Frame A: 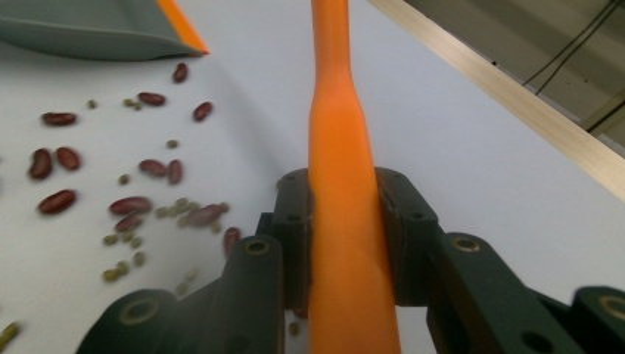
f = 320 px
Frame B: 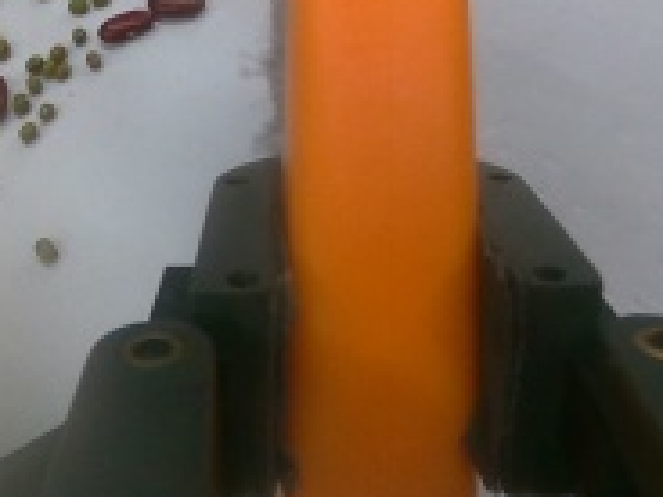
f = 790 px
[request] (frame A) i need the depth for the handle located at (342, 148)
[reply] 92 millimeters
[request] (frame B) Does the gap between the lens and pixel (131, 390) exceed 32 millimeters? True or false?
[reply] true
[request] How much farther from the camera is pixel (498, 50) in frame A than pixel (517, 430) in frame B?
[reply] 1097 millimeters
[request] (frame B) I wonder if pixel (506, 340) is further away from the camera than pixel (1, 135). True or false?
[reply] false
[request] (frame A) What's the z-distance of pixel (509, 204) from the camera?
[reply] 202 millimeters
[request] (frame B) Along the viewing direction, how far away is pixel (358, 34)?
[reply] 87 millimeters
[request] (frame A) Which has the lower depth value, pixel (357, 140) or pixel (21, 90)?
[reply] pixel (357, 140)
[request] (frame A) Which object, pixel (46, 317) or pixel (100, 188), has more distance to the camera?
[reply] pixel (100, 188)
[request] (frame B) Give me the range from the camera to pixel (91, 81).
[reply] 205 millimeters
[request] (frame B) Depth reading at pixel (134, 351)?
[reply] 72 millimeters
